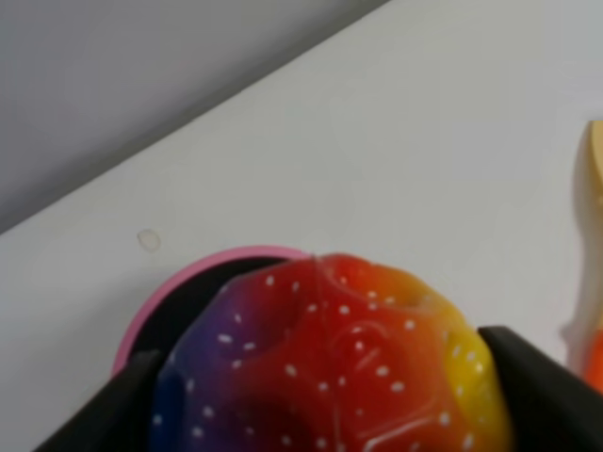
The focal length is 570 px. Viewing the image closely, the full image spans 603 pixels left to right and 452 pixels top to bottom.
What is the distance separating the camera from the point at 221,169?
0.740 ft

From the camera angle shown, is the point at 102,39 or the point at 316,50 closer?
the point at 102,39

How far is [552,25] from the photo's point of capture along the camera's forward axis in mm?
263

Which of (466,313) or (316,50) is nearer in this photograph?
(466,313)

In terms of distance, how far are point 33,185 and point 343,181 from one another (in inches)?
4.76

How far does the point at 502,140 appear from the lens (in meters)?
0.24

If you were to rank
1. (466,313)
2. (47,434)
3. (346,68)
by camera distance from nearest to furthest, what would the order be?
(47,434), (466,313), (346,68)

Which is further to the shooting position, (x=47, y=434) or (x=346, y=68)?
(x=346, y=68)

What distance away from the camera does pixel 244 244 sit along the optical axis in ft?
0.71

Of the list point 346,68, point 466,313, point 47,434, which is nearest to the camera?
point 47,434

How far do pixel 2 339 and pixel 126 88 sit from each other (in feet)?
0.34

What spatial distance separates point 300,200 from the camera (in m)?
0.22

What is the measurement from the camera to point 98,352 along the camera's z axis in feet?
0.66

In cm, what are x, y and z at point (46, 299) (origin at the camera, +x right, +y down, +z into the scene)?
(-9.2, 2.5, 20.5)

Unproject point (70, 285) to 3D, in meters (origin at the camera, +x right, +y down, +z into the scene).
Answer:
(-0.085, 0.020, 0.207)

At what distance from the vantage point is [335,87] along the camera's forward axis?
0.24 m

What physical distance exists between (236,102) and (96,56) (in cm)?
5.6

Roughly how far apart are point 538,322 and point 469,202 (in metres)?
0.05

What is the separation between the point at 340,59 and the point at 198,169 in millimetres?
80

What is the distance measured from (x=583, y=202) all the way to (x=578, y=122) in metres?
0.04

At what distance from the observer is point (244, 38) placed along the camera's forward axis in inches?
9.71

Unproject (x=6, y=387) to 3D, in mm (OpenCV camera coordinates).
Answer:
(-101, 53, 195)

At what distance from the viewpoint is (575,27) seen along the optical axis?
10.40 inches
